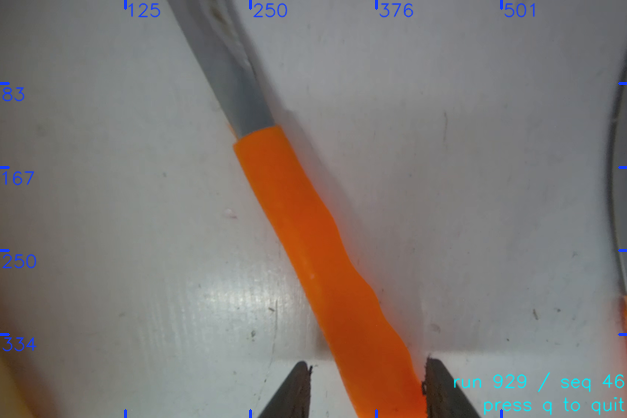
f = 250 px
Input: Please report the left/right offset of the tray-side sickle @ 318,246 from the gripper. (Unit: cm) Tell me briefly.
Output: Approximately 1.2 cm to the left.
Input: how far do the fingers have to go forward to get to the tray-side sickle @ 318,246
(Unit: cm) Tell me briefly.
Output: It's 0.9 cm.
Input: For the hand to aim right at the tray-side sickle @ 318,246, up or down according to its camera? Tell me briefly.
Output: Up.
